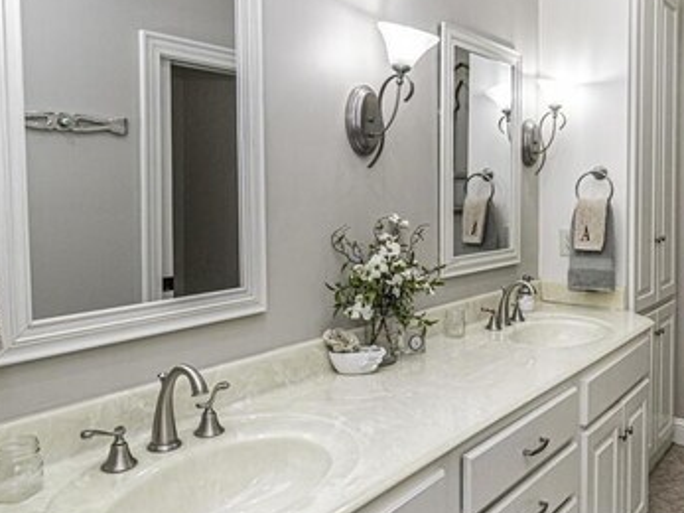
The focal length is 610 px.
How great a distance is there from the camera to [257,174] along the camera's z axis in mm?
1540

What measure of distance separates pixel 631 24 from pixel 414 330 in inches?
65.2

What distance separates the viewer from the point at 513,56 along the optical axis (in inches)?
98.2

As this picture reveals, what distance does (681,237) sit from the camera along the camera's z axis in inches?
120

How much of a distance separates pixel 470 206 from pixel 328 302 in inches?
31.8

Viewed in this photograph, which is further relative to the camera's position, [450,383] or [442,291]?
[442,291]

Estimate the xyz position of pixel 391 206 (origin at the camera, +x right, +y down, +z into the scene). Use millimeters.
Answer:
(163, -163, 1951)

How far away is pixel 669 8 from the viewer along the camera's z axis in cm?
280

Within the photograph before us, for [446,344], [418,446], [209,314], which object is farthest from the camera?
[446,344]

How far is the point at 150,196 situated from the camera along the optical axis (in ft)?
4.49

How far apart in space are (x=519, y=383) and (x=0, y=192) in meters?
1.24

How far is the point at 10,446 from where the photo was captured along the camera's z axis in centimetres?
110

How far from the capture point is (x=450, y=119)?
216cm

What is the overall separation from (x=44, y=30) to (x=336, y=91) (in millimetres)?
772

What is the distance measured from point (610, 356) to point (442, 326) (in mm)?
566

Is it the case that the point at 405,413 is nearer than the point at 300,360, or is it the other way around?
the point at 405,413

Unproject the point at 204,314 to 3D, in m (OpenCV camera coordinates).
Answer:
(-0.31, 0.13, 1.46)

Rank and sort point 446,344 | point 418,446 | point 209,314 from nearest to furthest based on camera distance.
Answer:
point 418,446
point 209,314
point 446,344

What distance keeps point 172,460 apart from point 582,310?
1925 mm

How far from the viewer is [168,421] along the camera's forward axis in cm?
128

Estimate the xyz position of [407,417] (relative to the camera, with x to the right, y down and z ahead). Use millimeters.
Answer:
(150, 358, 1378)

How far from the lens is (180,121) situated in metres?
1.40
